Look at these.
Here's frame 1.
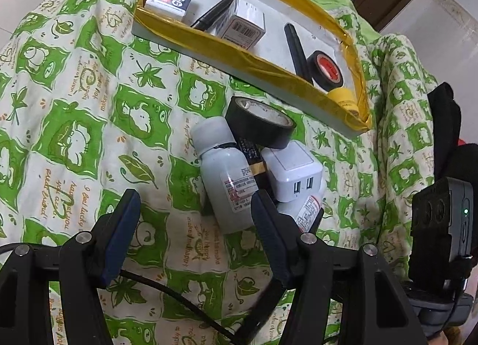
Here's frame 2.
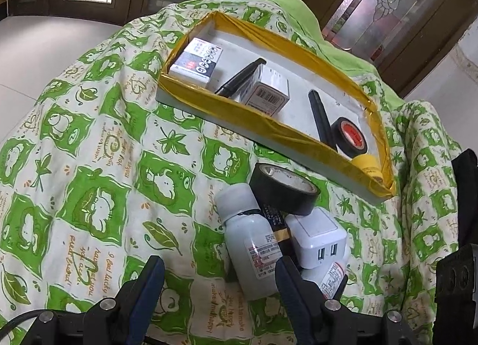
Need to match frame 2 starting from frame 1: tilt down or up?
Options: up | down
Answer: up
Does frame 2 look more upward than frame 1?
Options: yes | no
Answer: yes
